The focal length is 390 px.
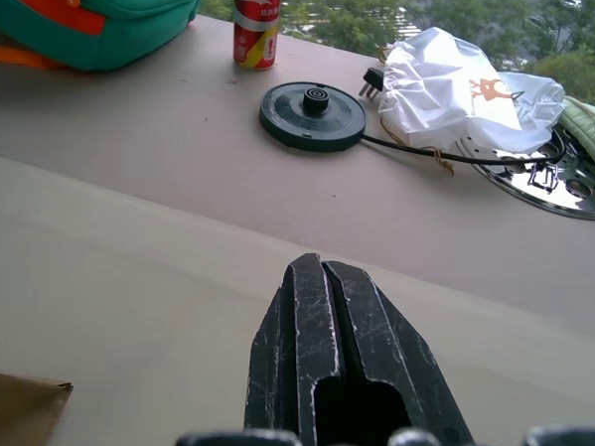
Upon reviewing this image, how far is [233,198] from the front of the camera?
33.1 centimetres

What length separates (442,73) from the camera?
1.478 ft

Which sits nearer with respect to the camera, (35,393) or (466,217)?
(35,393)

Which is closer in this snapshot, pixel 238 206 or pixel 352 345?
pixel 352 345

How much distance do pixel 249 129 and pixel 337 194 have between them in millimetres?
122

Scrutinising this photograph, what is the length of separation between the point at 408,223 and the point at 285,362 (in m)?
0.301

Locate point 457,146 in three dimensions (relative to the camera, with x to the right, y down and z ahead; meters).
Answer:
(0.170, -0.081, 0.418)

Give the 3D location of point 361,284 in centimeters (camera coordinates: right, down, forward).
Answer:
(1.2, 1.2, 7.5)

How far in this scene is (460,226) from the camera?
351 mm

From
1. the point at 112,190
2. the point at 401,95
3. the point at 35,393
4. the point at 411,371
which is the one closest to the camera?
the point at 411,371

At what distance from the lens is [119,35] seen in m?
0.425

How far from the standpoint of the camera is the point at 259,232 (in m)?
0.307

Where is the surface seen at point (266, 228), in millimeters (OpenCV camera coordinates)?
(-24, 5, 312)

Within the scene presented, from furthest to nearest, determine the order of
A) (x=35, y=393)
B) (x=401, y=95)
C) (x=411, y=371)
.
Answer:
(x=401, y=95) > (x=35, y=393) > (x=411, y=371)

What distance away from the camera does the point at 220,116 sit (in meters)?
0.416

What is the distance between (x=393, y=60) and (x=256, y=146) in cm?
21.7

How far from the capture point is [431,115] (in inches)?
16.35

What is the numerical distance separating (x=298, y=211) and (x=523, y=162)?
0.264 metres

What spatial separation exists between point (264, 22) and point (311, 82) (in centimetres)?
9.4

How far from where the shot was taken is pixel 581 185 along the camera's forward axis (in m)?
0.424

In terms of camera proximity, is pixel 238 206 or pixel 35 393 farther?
pixel 238 206

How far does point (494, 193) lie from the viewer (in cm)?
39.3

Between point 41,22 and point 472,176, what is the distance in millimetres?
466
